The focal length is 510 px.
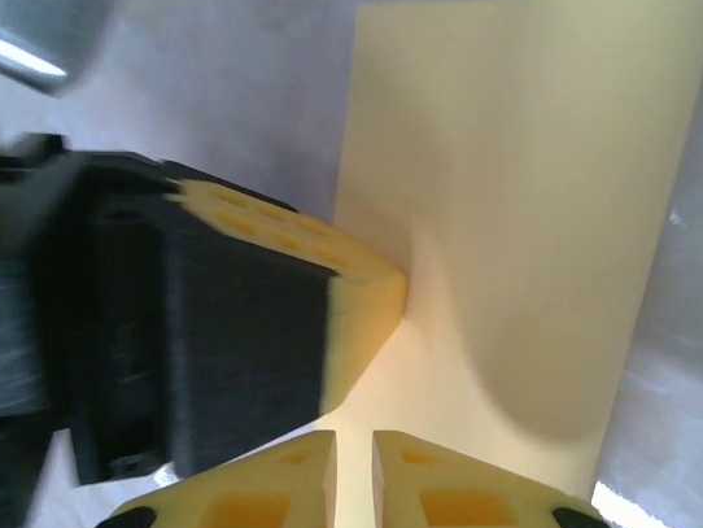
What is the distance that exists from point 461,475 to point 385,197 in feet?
0.276

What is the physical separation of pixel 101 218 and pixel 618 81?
106mm

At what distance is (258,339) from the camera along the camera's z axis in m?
0.100

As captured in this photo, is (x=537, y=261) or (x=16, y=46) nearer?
(x=16, y=46)

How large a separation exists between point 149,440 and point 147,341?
21 mm

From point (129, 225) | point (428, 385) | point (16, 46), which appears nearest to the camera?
point (16, 46)

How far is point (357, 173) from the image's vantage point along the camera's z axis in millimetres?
145

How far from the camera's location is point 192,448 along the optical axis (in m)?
0.100

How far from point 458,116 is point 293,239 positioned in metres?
0.051

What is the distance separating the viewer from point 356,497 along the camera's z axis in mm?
163

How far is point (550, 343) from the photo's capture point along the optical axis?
121mm

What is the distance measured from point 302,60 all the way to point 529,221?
3.18 inches

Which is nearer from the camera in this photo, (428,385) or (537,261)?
(537,261)

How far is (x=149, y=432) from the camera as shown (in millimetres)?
102

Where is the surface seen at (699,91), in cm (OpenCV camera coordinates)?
(6.8, -3.3, 9.7)

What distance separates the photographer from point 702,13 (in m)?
0.095

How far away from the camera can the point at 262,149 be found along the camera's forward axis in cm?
16.4

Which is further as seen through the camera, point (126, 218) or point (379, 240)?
point (379, 240)

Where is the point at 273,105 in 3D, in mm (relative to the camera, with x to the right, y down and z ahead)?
(-24, -49, 158)

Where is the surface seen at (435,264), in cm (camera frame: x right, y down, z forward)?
(2.2, 0.0, 13.5)

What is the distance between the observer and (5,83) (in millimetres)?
256

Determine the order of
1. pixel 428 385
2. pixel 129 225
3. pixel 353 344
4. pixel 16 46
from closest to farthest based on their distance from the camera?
pixel 16 46
pixel 129 225
pixel 353 344
pixel 428 385

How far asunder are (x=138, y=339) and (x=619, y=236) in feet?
0.333
